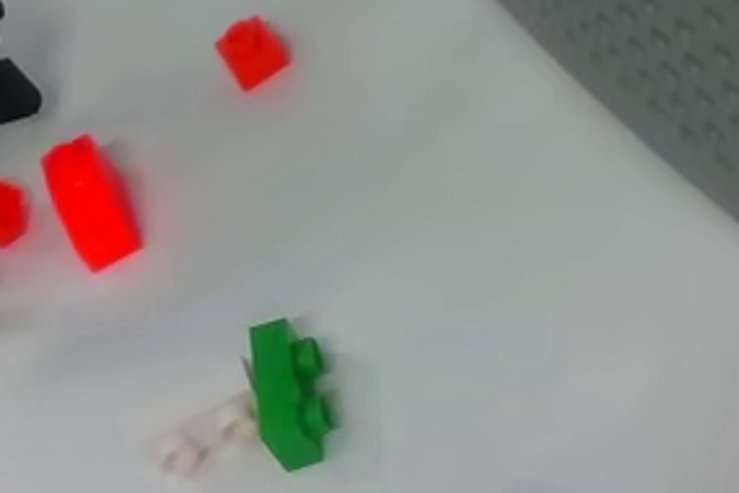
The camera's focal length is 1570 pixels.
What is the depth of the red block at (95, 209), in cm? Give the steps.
Real size ≈ 3.5 cm
Endpoints: (64, 146), (120, 257)
Size in pixels = √((120 − 64)² + (257 − 146)²) = 124 px
Distance = focal length × real size ÷ size in pixels = 1570 × 3.5 ÷ 124 = 44.3 cm
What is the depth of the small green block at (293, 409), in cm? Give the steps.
Real size ≈ 3.4 cm
Endpoints: (283, 319), (300, 469)
Size in pixels = √((300 − 283)² + (469 − 319)²) = 151 px
Distance = focal length × real size ÷ size in pixels = 1570 × 3.4 ÷ 151 = 35.4 cm
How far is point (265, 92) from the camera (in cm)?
43.6
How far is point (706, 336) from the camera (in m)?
0.33
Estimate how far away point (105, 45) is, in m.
0.48
